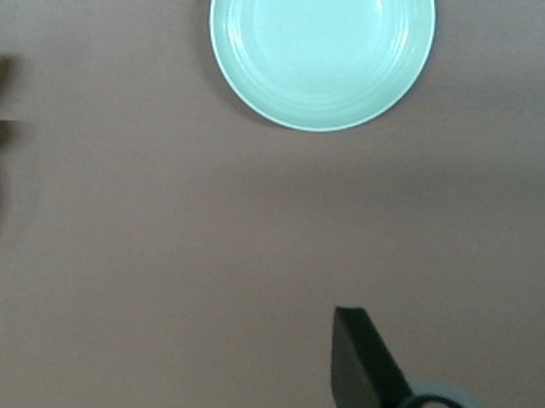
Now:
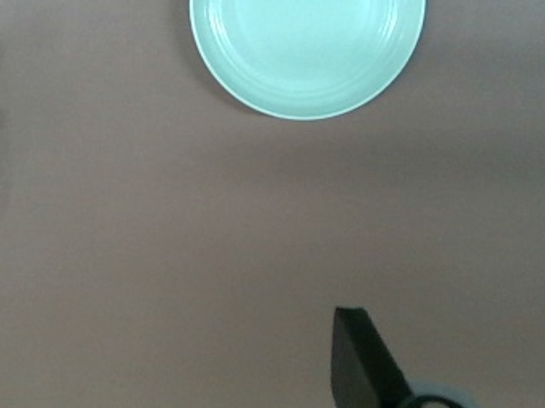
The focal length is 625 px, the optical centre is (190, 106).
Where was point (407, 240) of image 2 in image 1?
[423, 250]
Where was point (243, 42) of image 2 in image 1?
[261, 58]
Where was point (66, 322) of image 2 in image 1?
[91, 329]
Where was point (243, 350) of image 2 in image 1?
[263, 359]
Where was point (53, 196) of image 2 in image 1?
[80, 206]
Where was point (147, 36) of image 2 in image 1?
[169, 52]
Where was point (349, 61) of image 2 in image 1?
[363, 75]
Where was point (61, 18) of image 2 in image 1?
[89, 36]
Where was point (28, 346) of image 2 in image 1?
[53, 353]
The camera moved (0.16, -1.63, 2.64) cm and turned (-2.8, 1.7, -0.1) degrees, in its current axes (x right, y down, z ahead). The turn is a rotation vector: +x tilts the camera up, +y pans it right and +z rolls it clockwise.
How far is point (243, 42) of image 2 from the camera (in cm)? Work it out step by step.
Same point in image 1: (261, 58)
Lens distortion: small
Corrected for the turn = (261, 58) rotated by (2.8, -1.7, 0.1) degrees = (243, 27)
Disparity in y = 27 - 42 = -15 px
Pixels from centre = 27 - 106 = -79 px
Depth = (focal length * move down - pixels from centre * move ahead) / disparity = (625 * (-1.63) - (-79) * 2.64) / (-15) = (-1018.75 - (-208.56)) / (-15) = -810.19 / (-15) = 54.0 cm
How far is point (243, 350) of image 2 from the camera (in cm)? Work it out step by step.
Same point in image 1: (263, 359)
Lens distortion: small
Corrected for the turn = (263, 359) rotated by (2.8, -1.7, 0.1) degrees = (243, 324)
Disparity in y = 324 - 350 = -26 px
Pixels from centre = 324 - 106 = 218 px
Depth = (focal length * move down - pixels from centre * move ahead) / disparity = (625 * (-1.63) - 218 * 2.64) / (-26) = (-1018.75 - 575.52) / (-26) = -1594.27 / (-26) = 61.3 cm
